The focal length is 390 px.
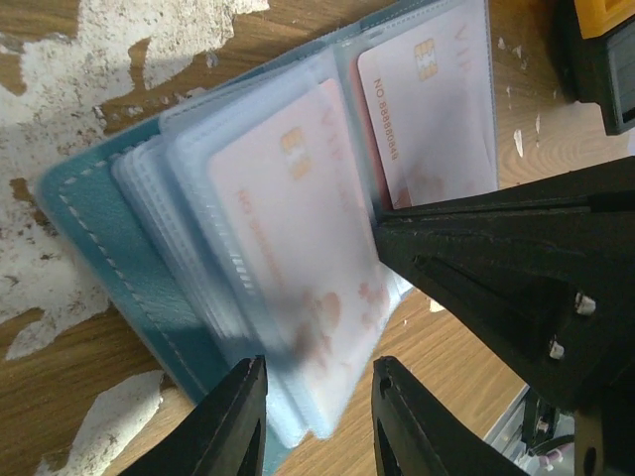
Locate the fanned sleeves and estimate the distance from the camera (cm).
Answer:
[299, 258], 10.0 cm

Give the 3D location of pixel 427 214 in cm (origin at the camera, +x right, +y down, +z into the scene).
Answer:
(3.7, -0.9, 12.8)

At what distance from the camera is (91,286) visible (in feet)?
0.266

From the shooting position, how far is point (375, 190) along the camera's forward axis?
129 millimetres

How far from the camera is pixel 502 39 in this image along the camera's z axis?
19.9cm

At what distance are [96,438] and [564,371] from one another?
12.4cm

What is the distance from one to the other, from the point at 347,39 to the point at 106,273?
87mm

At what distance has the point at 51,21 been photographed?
69 millimetres

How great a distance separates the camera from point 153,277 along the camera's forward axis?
0.081 meters

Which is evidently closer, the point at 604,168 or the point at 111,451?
the point at 111,451

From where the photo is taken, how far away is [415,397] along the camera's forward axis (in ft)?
0.231

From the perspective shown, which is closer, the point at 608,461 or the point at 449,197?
the point at 608,461

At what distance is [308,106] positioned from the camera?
97mm

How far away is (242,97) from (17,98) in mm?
40

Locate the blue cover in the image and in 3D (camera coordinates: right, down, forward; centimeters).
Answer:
(100,249), at (-4.2, 0.1, 7.6)

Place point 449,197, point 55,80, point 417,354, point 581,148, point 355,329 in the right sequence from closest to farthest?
point 55,80 < point 355,329 < point 449,197 < point 417,354 < point 581,148

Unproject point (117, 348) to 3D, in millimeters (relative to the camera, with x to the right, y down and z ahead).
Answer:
(-45, 24, 87)

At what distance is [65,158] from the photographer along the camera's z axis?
0.243ft
